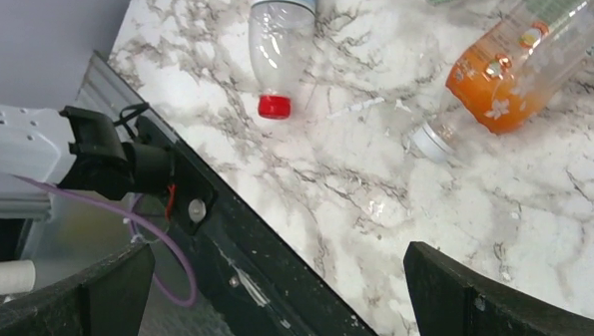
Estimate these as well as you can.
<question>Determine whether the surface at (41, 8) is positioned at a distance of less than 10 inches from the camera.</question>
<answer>No</answer>
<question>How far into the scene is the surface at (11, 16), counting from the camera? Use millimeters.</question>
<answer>621</answer>
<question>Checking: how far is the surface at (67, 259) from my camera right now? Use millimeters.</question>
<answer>731</answer>
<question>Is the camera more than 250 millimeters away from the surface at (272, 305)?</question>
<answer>Yes</answer>
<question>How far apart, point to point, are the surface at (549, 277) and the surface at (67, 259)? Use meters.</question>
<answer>0.723</answer>
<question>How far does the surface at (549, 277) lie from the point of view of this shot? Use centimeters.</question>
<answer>29.9</answer>
